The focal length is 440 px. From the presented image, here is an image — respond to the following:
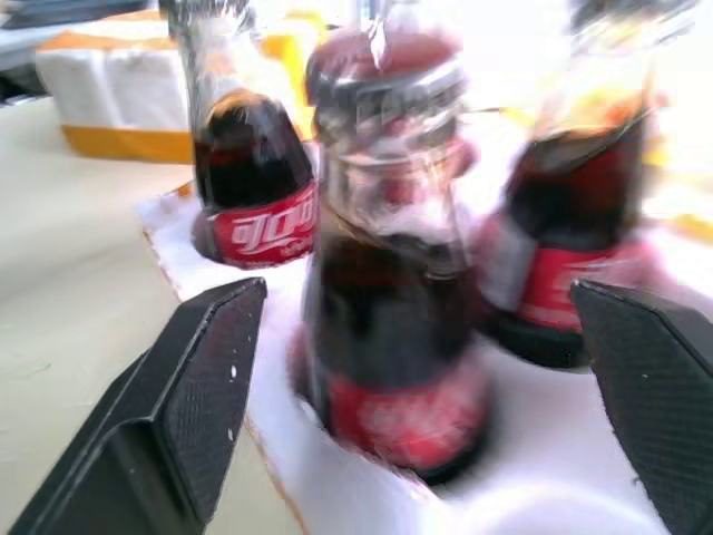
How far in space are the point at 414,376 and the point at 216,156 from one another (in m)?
0.11

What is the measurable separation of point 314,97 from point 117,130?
15.78 inches

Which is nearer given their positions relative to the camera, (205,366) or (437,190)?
(205,366)

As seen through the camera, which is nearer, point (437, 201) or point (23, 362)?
point (437, 201)

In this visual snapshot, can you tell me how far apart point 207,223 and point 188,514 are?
0.422ft

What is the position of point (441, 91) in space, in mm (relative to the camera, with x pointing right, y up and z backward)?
(16, 32, -80)

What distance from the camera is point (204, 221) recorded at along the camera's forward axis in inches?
6.97

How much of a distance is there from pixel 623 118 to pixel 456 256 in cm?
6.5

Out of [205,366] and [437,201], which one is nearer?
[205,366]

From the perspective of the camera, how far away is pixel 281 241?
0.556 feet

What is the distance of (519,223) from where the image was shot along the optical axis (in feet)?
0.46

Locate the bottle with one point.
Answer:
(389,278)

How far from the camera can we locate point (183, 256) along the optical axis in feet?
0.55

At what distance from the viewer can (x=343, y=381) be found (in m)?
0.11

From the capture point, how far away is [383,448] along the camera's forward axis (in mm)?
110

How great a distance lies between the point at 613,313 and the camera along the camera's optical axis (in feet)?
0.27

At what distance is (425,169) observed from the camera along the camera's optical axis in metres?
0.09

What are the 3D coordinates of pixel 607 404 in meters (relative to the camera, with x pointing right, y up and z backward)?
(0.050, -0.027, -0.086)
